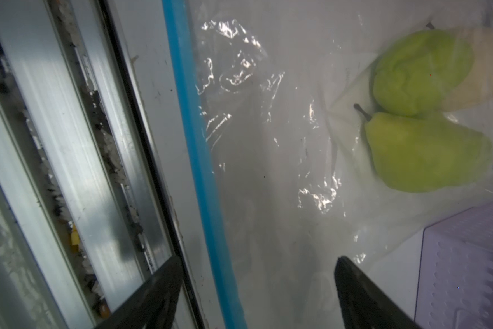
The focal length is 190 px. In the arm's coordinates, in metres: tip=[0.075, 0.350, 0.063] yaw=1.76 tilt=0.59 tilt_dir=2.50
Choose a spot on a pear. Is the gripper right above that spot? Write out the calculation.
Pear: pixel (429, 153)
Where the gripper would land: (222, 223)
Offset right in the image ≈ 0.173 m
Offset up in the image ≈ 0.051 m
Image right, in the arm's axes = (cos(yaw), sin(yaw)) = (cos(1.76), sin(1.76)) = (-0.188, 0.982)
Image up, in the arm's axes = (-sin(yaw), cos(yaw)) = (-0.982, -0.188)
Move = offset right * image right + offset up * image up = 0.173 * (-0.188, 0.982) + 0.051 * (-0.982, -0.188) = (-0.083, 0.160) m
Goal = tip + move = (0.075, 0.350) + (-0.083, 0.160) = (-0.008, 0.510) m
Length of the move = sqrt((-0.083)^2 + 0.160^2) = 0.180 m
Lined up (within 0.02 m)? 0.180 >= 0.02, so no
